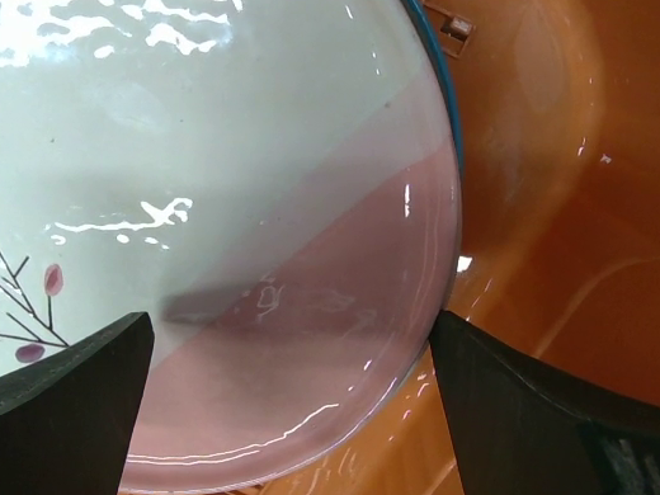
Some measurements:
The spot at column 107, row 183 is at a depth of 13.5 cm.
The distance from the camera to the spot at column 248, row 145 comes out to 12.7 cm.
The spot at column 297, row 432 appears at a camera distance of 16.0 cm.
